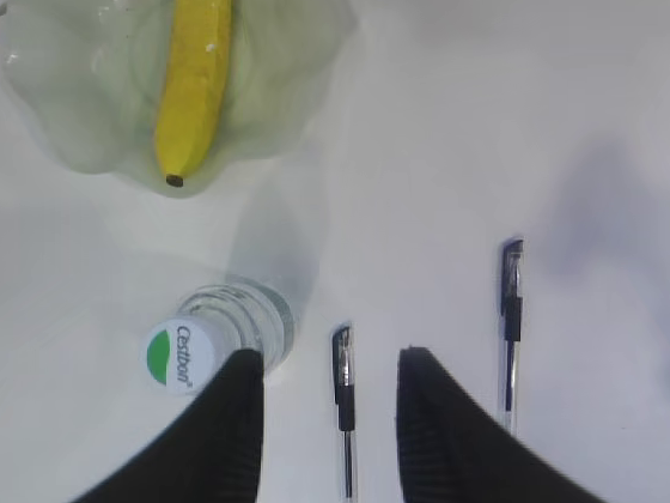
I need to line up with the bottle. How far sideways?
4.5 centimeters left
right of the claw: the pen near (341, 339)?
Yep
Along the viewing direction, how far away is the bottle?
26.2 centimeters
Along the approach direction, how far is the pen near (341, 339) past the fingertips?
24.6 centimeters
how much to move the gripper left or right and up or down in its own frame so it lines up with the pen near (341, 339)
1.0 centimeters right; 13.6 centimeters down
